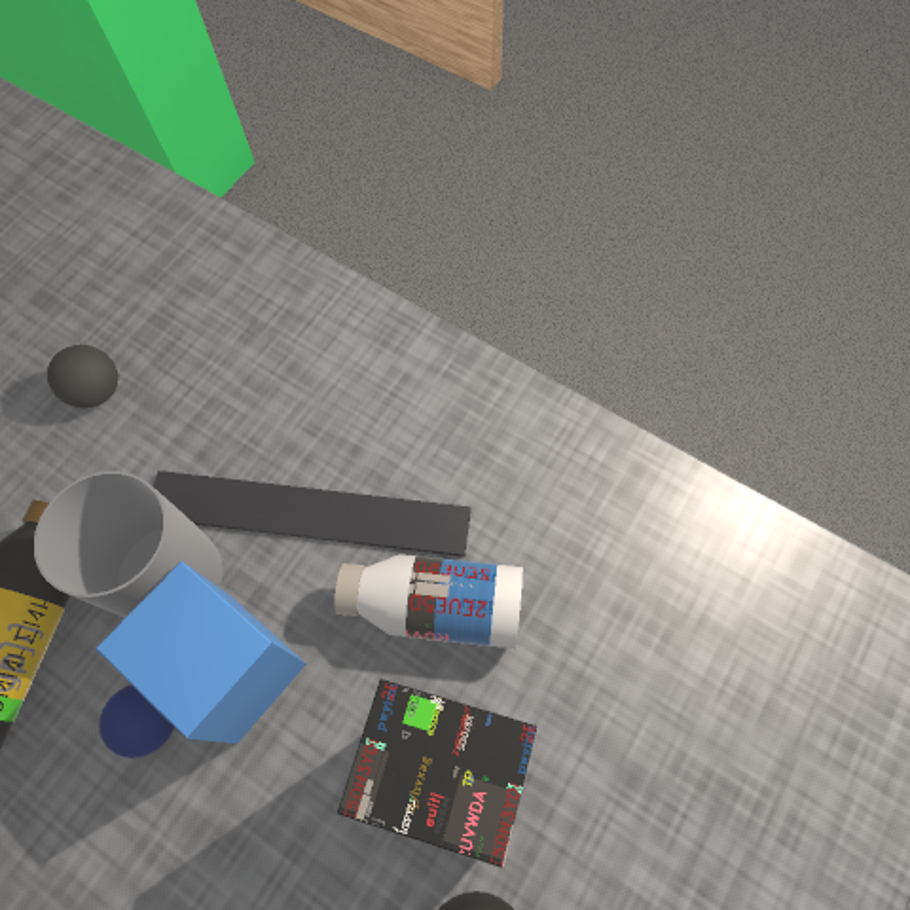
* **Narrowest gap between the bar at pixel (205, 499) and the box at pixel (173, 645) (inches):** 1.7 in
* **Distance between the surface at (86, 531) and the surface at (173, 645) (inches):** 4.0 in
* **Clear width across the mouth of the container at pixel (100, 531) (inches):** 2.5 in
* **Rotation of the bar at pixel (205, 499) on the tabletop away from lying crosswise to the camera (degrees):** 8 degrees
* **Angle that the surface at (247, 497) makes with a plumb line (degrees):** 90 degrees
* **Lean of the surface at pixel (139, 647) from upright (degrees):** 90 degrees
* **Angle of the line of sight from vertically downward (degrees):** 23 degrees
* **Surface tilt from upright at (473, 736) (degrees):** 90 degrees
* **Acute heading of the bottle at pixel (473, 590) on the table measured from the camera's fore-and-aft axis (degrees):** 79 degrees
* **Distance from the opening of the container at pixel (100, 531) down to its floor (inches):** 3.6 in
